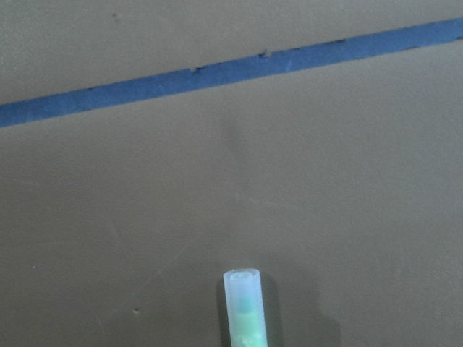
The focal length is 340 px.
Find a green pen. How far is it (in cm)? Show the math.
Pixel: (243, 292)
Edge pixels: (227, 310), (263, 306)
Span in the image = √((263 - 227)² + (310 - 306)²) = 36 px
True span ≈ 1.6 cm
Distance = focal length · true span / span in the image = 340 · 1.6 / 36 = 15.1 cm
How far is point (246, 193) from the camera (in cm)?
15.3
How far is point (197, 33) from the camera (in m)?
0.151
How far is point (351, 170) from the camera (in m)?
0.152
